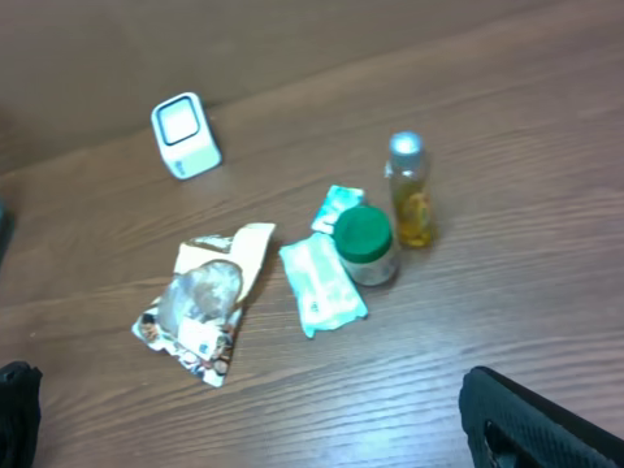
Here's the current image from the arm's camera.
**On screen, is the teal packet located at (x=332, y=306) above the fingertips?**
yes

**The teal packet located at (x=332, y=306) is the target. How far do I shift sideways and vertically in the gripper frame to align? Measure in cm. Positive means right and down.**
+8.4, +22.0

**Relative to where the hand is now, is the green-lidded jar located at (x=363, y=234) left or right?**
right

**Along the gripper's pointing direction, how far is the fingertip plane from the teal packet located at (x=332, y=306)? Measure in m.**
0.353

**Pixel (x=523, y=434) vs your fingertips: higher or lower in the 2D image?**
lower

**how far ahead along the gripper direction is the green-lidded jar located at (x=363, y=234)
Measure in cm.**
35.5

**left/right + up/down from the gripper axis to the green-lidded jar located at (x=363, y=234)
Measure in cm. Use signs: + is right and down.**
+11.3, +12.6

